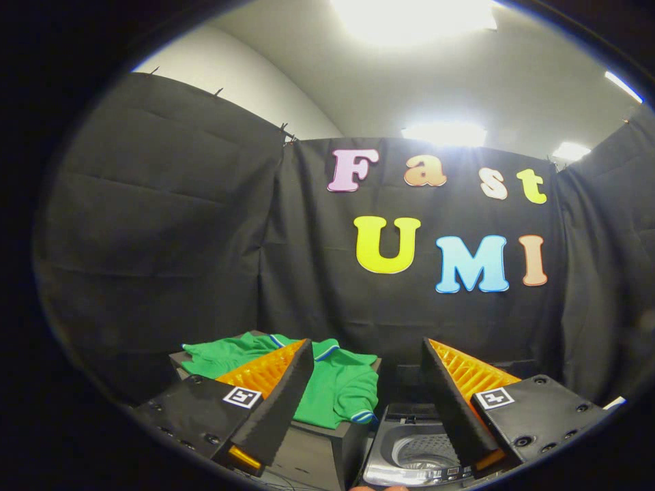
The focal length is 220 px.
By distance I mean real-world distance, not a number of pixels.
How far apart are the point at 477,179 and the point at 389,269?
739 millimetres

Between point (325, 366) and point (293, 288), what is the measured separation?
2.229 ft

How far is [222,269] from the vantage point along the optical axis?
0.946 meters

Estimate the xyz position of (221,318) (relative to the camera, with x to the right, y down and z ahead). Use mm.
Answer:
(-500, 364, 885)

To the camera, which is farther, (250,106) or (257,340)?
(250,106)

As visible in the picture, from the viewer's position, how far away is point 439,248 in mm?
938

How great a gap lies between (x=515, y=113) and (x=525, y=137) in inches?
18.85

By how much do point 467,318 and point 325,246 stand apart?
2.515 ft

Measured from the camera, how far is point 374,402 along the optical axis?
0.267 metres

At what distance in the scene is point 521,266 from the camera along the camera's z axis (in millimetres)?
762

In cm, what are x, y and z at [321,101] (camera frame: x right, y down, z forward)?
(-19.1, -201.9, 219.4)

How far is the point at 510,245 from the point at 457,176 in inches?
19.79

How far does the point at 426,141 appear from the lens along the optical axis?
1.102 meters

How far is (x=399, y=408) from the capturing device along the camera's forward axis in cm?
38.9

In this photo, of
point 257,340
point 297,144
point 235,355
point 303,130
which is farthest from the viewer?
point 303,130

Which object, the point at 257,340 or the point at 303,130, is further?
the point at 303,130

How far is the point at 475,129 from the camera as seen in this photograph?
1.943m

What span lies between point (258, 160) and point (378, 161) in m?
0.674

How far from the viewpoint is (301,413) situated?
0.222m

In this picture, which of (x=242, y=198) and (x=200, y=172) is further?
(x=242, y=198)

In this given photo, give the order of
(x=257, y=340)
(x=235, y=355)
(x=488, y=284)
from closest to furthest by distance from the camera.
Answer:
(x=235, y=355)
(x=257, y=340)
(x=488, y=284)

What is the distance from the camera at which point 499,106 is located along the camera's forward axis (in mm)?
1411

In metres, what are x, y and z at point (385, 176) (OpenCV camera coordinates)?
(0.295, -0.427, 1.108)
